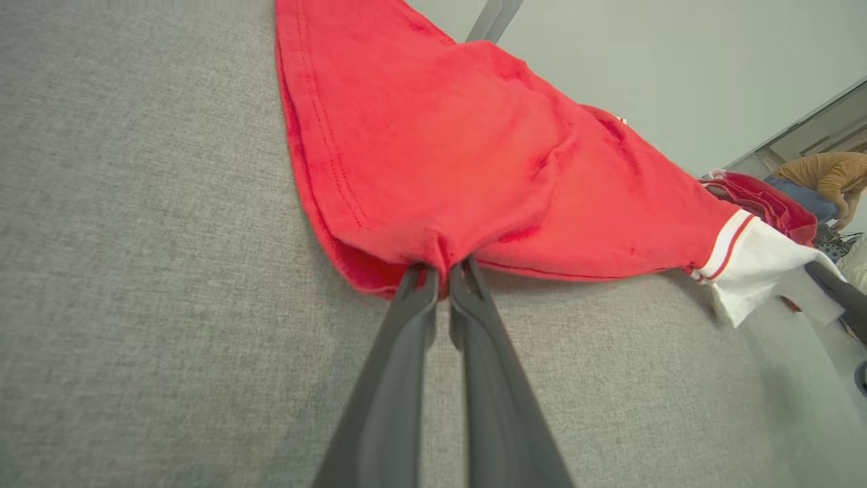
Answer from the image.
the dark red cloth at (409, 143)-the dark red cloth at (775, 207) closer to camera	dark red cloth at (409, 143)
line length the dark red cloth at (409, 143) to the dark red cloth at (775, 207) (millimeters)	437
